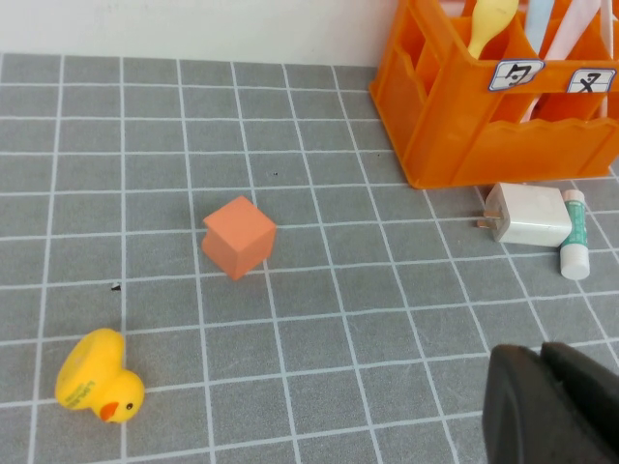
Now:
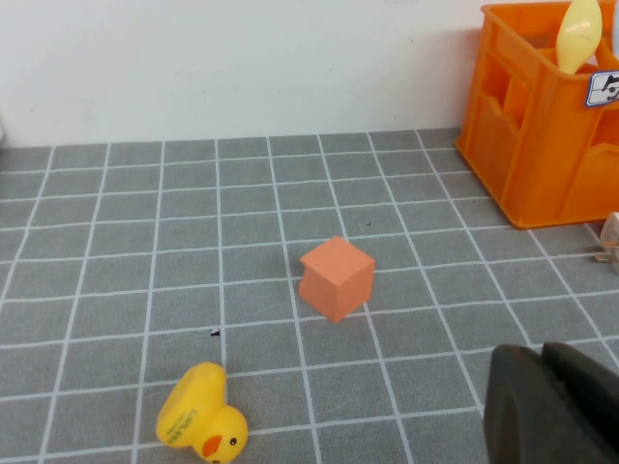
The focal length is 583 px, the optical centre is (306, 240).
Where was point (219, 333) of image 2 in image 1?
[119, 288]
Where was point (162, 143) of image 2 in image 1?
[62, 57]
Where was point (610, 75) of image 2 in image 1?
[515, 64]
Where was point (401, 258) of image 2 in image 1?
[304, 214]
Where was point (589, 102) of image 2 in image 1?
[492, 87]
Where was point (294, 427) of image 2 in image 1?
[189, 385]
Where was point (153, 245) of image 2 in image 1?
[51, 183]
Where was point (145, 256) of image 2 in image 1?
[43, 197]
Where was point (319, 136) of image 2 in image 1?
[233, 64]
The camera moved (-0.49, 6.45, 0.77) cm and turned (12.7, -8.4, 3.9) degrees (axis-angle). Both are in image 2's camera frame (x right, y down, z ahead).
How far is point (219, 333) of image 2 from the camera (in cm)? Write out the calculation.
In image 1: (119, 288)
Lens distortion: small
Without the rotation = (119, 288) rotated by (-12.7, 8.4, -3.9) degrees = (212, 429)
Parallax in y = 429 - 333 = 96 px
Pixels from centre = 429 - 240 = 189 px
Depth = (focal length · move down - pixels from centre · move ahead) / parallax = (583 · 6.45 - 189 · 0.77) / 96 = (3760.35 - 145.53) / 96 = 3614.82 / 96 = 37.7 cm
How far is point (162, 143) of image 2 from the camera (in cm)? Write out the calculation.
In image 1: (62, 57)
Lens distortion: small
Without the rotation = (62, 57) rotated by (-12.7, 8.4, -3.9) degrees = (158, 210)
Parallax in y = 210 - 143 = 67 px
Pixels from centre = 210 - 240 = -30 px
Depth = (focal length · move down - pixels from centre · move ahead) / parallax = (583 · 6.45 - (-30) · 0.77) / 67 = (3760.35 - (-23.1)) / 67 = 3783.45 / 67 = 56.5 cm
